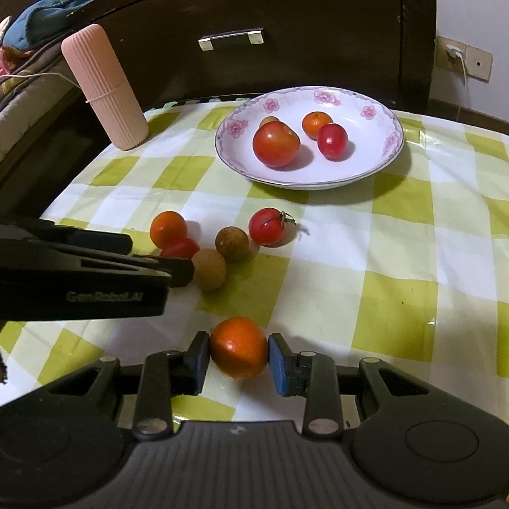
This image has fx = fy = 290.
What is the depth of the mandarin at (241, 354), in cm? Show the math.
Actual size ≈ 3.1 cm
Endpoints: (232, 318), (247, 379)
Apparent size = √((247 - 232)² + (379 - 318)²) = 63 px
Depth = focal length × actual size / apparent size = 290 × 3.1 / 63 = 14.3 cm
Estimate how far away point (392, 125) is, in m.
0.224
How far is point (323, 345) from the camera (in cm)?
17.5
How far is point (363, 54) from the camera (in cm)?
27.3
